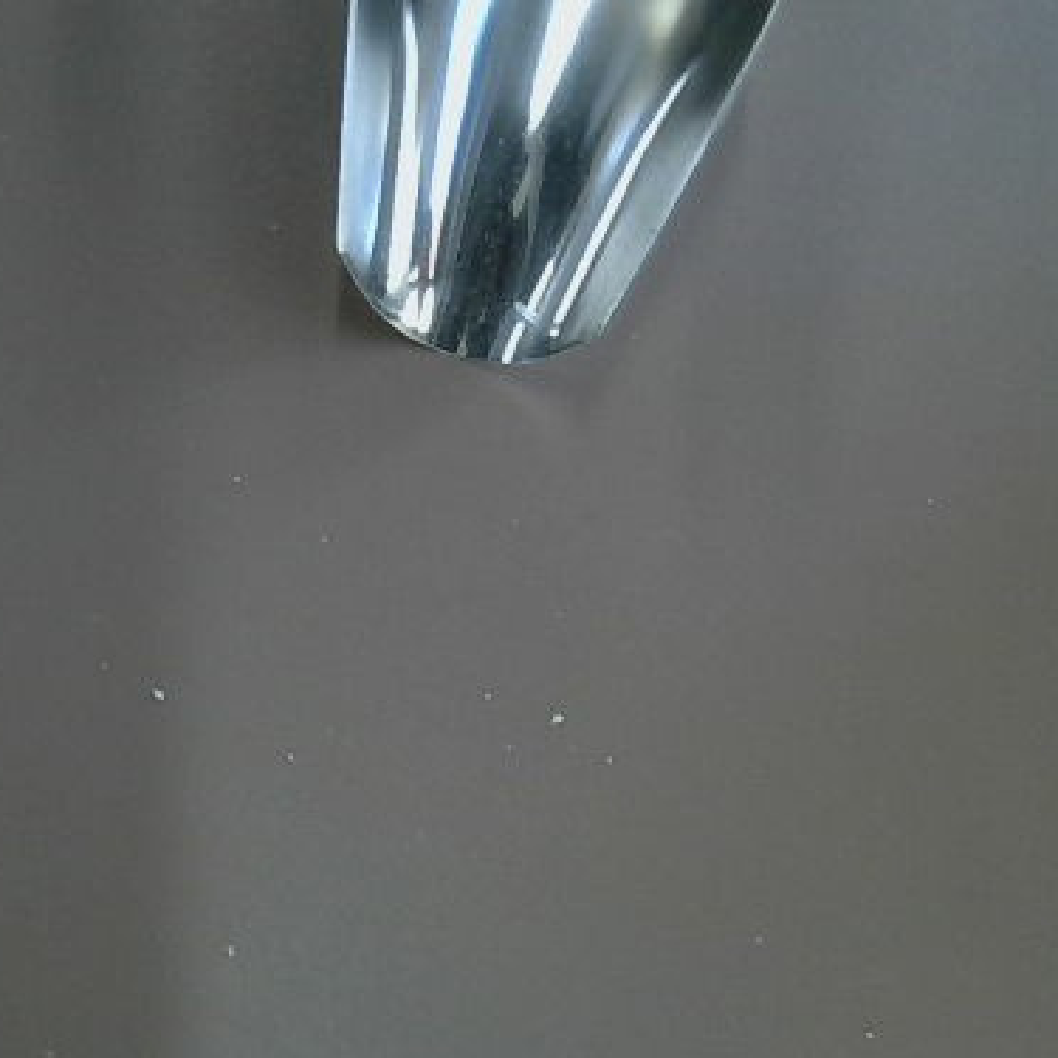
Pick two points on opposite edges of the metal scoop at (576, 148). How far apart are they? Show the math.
Real size ≈ 8.5 cm
Endpoints: (342, 148), (703, 148)
Size in pixels = 703 - 342 = 361 px
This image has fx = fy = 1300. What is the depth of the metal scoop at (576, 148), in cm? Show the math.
Depth = focal length × real size / size in pixels = 1300 × 8.5 / 361 = 30.6 cm
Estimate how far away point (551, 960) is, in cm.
34.3
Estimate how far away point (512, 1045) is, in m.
0.344
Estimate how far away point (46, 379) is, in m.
0.327
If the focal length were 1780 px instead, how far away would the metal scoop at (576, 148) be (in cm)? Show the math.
Depth = focal length × real size / size in pixels = 1780 × 8.5 / 361 = 41.9 cm
